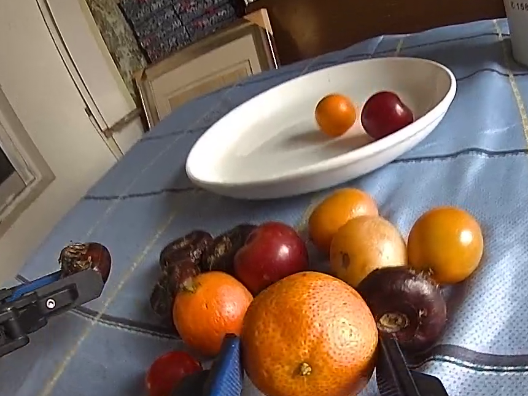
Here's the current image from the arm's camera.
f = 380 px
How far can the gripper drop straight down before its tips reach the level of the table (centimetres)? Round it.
Around 4 centimetres
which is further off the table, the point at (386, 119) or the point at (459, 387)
The point at (386, 119)
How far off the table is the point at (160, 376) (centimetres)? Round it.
Around 2 centimetres
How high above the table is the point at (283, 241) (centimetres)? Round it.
Around 3 centimetres
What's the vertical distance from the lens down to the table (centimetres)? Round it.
Around 15 centimetres
